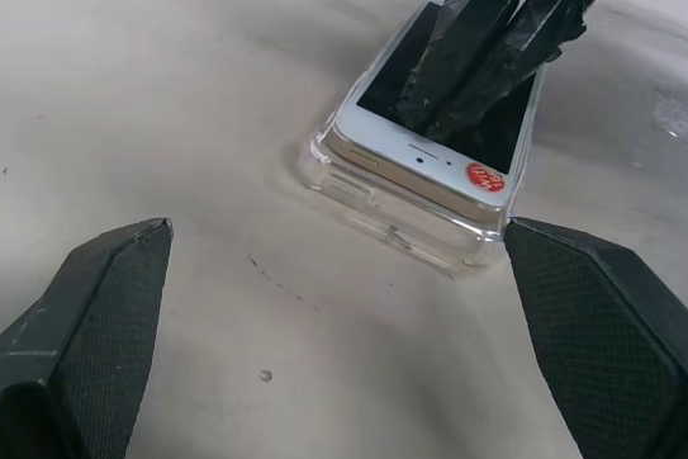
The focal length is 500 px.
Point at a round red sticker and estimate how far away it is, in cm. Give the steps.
Position in the image: (484, 178)
Opposite edges: (466, 168), (503, 188)
Size in pixels = sqrt((503 - 466)^2 + (188 - 168)^2) = 42 px
True size ≈ 1.1 cm
Distance = focal length * true size / size in pixels = 500 * 1.1 / 42 = 13.1 cm
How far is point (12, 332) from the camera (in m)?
0.06
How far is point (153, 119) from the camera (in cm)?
14.1
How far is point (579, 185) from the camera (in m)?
0.17
